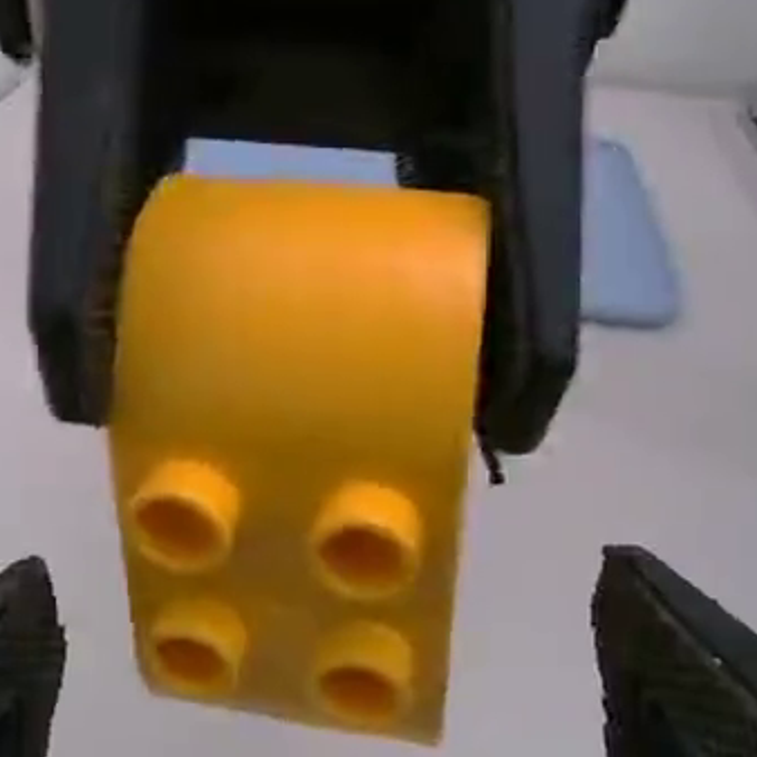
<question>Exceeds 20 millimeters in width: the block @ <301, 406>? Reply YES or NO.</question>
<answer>YES</answer>
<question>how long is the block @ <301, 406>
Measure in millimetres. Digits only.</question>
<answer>53</answer>
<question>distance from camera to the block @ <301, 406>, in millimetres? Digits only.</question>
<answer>70</answer>
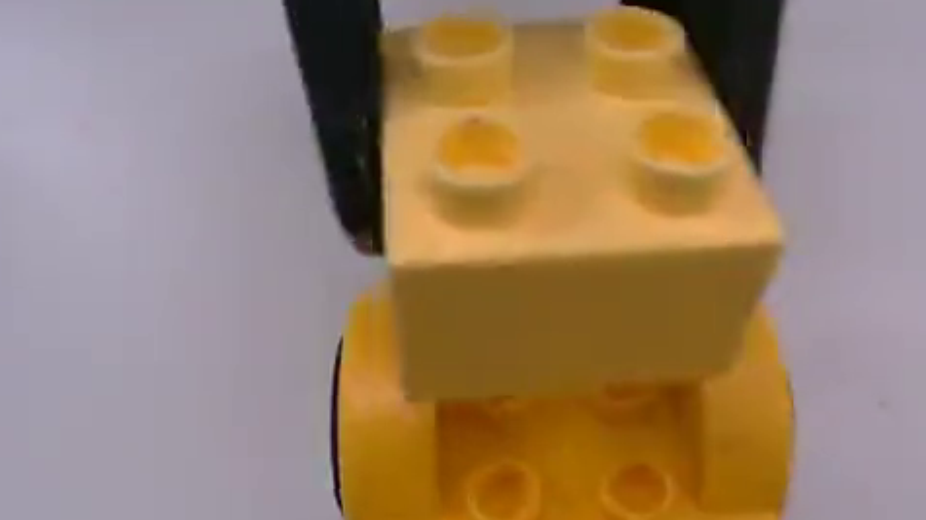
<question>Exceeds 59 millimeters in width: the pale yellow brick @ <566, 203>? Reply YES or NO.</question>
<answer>NO</answer>
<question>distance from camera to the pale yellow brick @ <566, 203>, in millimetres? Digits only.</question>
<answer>64</answer>
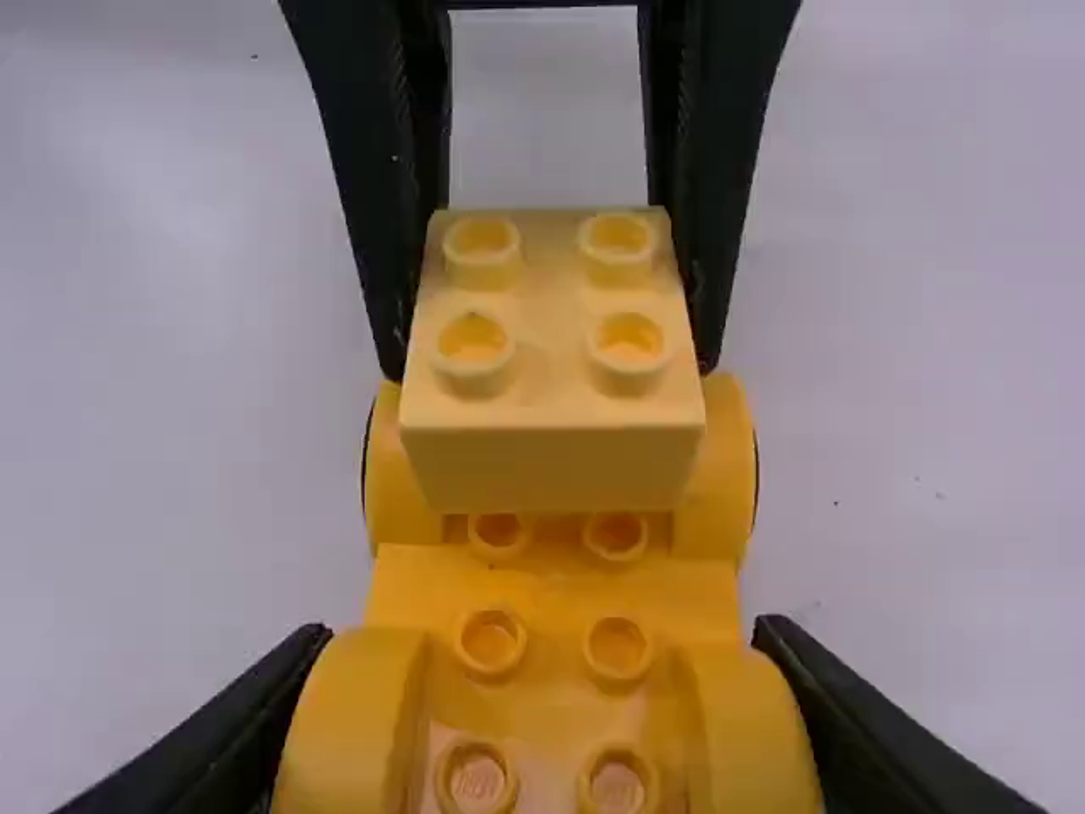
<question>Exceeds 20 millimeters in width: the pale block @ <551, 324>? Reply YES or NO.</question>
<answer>YES</answer>
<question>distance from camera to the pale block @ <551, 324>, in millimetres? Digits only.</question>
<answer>77</answer>
